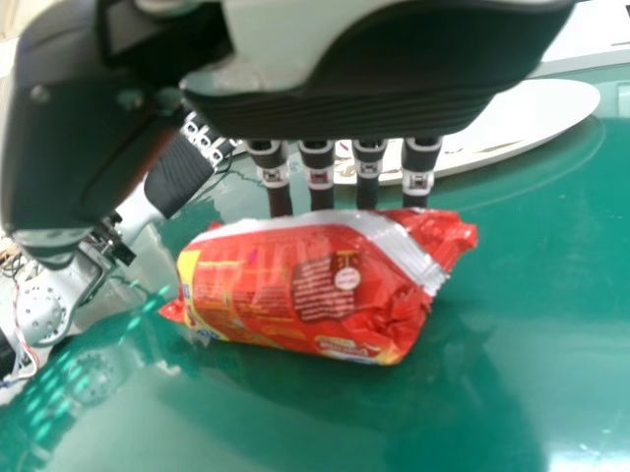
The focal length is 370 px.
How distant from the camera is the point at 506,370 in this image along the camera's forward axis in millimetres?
110

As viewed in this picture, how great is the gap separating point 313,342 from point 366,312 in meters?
0.024

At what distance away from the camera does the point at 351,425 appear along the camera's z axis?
0.371 ft

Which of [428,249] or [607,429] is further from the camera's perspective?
[428,249]

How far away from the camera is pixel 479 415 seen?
99 mm

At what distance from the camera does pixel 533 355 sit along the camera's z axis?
0.363 feet

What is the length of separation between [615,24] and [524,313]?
53.5 centimetres

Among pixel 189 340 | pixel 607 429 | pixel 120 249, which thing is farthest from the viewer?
pixel 120 249

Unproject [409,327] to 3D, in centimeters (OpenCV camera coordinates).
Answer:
(2.3, 3.3, 12.2)

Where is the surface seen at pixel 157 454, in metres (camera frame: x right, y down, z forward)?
(-0.076, 0.092, 0.123)

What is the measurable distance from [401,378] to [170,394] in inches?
4.31

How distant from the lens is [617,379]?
8.8 cm

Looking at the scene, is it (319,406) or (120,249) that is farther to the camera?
(120,249)

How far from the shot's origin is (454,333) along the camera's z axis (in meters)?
0.134

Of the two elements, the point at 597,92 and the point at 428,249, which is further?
the point at 597,92

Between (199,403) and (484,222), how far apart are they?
16.9 centimetres

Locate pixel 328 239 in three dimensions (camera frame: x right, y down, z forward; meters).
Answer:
(-0.005, 0.003, 0.125)

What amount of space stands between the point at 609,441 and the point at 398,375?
0.074 meters

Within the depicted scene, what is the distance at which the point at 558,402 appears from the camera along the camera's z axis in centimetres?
9.2

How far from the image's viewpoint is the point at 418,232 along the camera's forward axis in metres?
0.132

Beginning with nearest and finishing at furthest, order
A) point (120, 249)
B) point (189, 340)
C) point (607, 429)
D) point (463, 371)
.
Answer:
point (607, 429) < point (463, 371) < point (189, 340) < point (120, 249)

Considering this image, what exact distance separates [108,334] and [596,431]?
0.925ft

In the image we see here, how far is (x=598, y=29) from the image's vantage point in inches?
16.12
